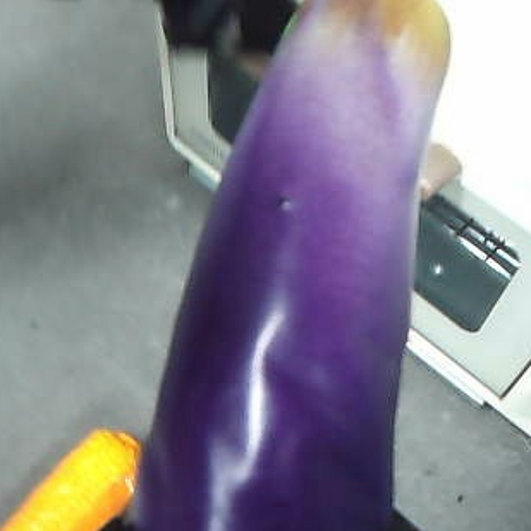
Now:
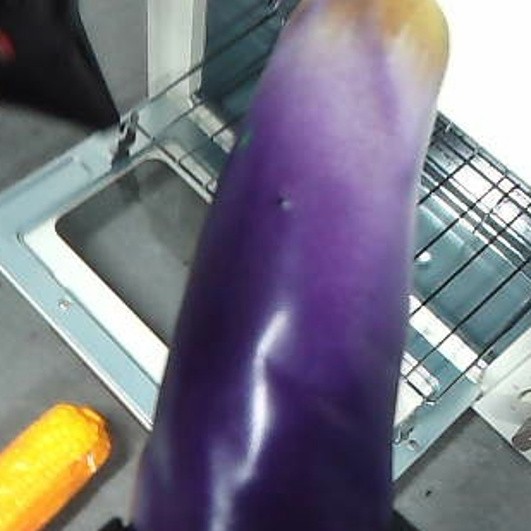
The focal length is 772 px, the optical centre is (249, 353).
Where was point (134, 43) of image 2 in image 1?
[151, 96]
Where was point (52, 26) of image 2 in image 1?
moved
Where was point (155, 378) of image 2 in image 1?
hidden
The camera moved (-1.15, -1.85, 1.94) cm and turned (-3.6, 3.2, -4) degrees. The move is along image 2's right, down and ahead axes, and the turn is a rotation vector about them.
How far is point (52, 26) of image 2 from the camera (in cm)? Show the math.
Match in image 1: it moved, so can't triangulate
Depth ≈ 32.3 cm
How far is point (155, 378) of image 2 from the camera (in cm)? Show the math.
Match in image 1: hidden, so can't triangulate
Depth ≈ 47.3 cm
